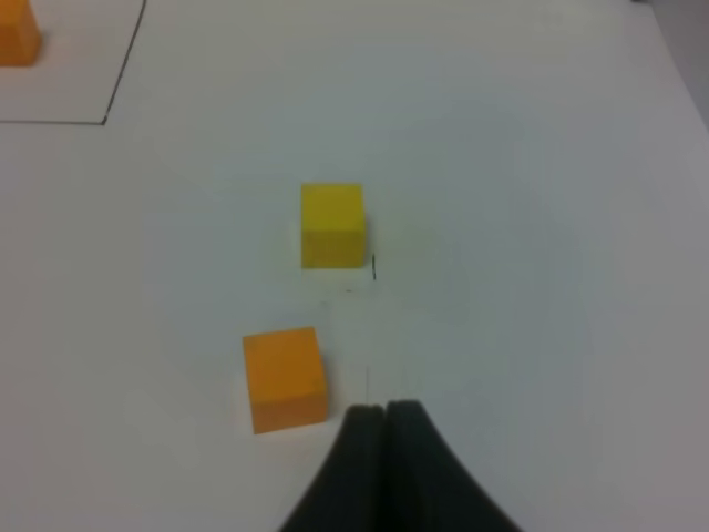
The physical width of the yellow cube at x=331, y=225 comes out to 4 cm.
The depth at the yellow cube at x=331, y=225 is 42 cm.
